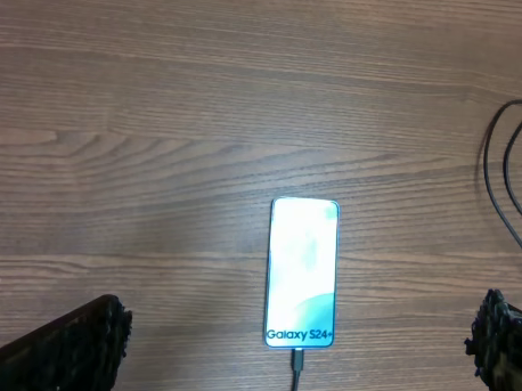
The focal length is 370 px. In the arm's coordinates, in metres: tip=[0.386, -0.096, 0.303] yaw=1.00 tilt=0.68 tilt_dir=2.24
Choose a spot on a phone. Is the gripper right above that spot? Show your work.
Phone: at (303, 220)
Spot straight below the gripper: (230, 267)
Gap right in the picture ~ 0.077 m
Gap up in the picture ~ 0.052 m
Picture right, in the arm's axes = (cos(yaw), sin(yaw)) = (cos(1.00), sin(1.00)) = (0.540, 0.841)
Picture up, in the arm's axes = (-sin(yaw), cos(yaw)) = (-0.841, 0.540)
Move = gap right * picture right + gap up * picture up = 0.077 * (0.540, 0.841) + 0.052 * (-0.841, 0.540) = (-0.002, 0.093) m
Goal = tip + move = (0.386, -0.096) + (-0.002, 0.093) = (0.384, -0.003) m
Distance to move = sqrt((-0.002)**2 + 0.093**2) = 0.093 m
Lined up (within 0.02 m)? 0.093 >= 0.02, so no
